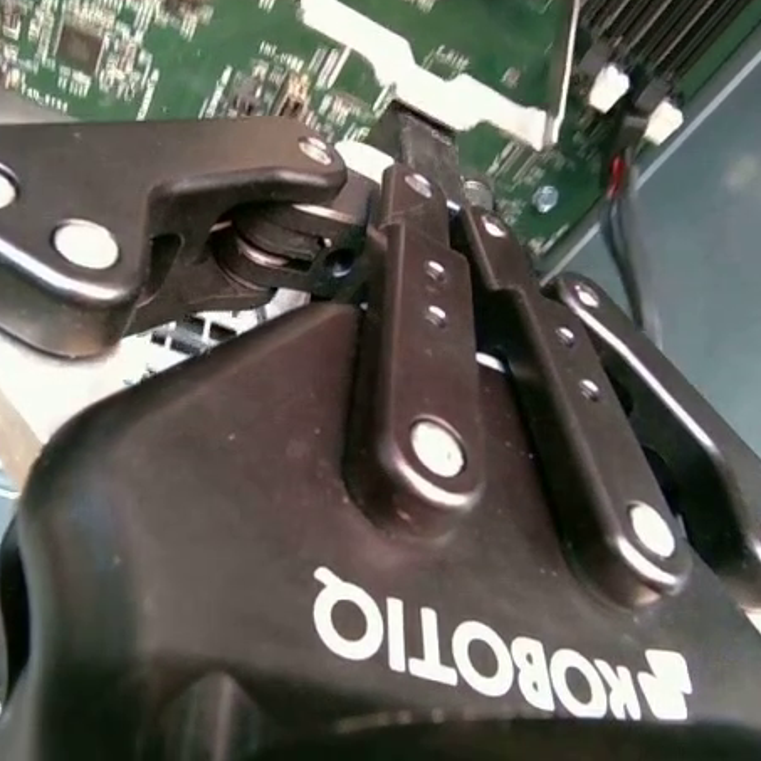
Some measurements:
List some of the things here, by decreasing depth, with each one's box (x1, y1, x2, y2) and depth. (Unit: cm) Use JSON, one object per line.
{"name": "white cable connector", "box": [643, 99, 684, 146], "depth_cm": 18.1}
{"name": "white cable connector", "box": [588, 64, 632, 114], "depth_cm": 17.5}

